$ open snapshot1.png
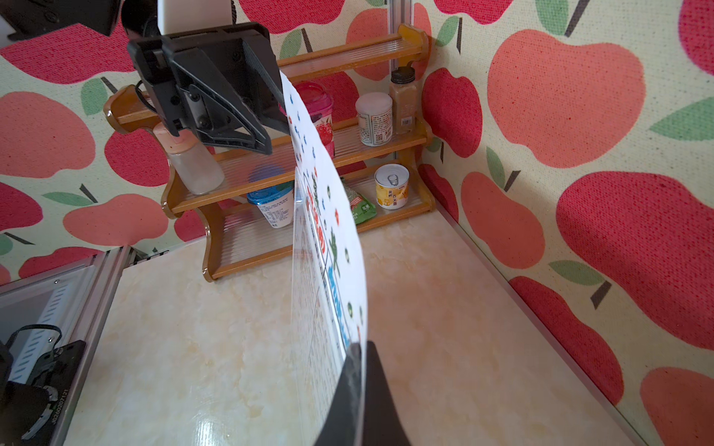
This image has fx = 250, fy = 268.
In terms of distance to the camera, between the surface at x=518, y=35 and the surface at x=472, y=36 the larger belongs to the surface at x=472, y=36.
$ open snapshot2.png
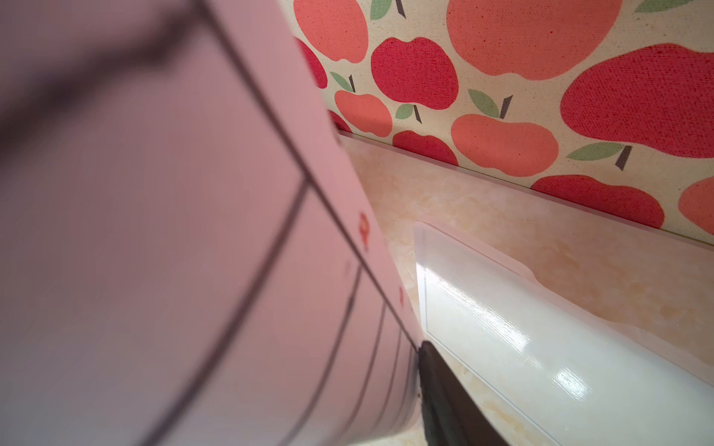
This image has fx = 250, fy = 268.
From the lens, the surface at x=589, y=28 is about 11.0 in away.
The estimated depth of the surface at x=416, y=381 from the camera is 4.0 in.
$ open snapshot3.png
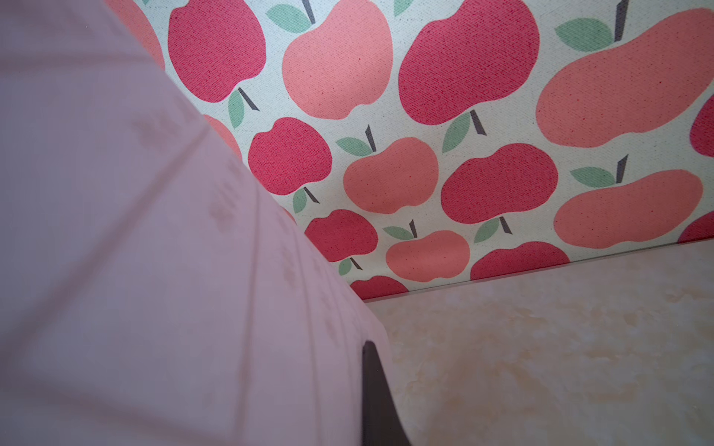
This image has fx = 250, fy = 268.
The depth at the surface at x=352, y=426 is 2.5 in.
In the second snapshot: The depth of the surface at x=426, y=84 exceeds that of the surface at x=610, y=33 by 7.8 in.
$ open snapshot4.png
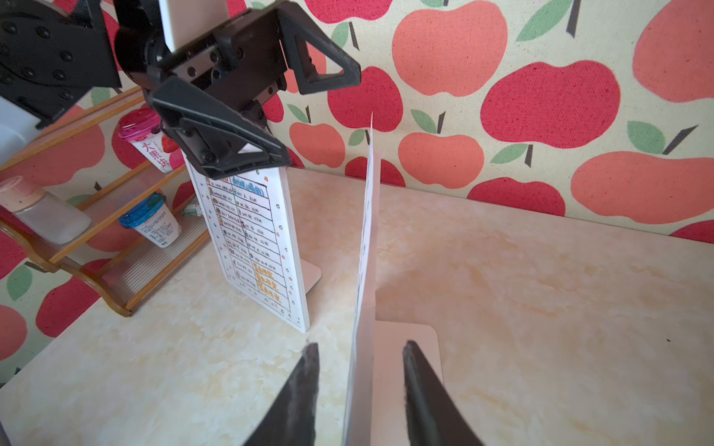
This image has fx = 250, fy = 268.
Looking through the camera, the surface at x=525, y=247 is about 18.1 in away.
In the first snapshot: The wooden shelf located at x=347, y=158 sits 18.6 in from the camera.
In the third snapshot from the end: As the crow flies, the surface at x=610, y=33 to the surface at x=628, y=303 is 13.4 in.
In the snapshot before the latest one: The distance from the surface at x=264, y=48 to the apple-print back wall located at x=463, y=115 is 13.2 in.
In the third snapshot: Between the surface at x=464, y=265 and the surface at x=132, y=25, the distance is 29.8 in.
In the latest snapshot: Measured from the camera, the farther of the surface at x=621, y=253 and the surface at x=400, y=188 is the surface at x=400, y=188.
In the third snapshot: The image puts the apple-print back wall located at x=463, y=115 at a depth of 15.6 in.
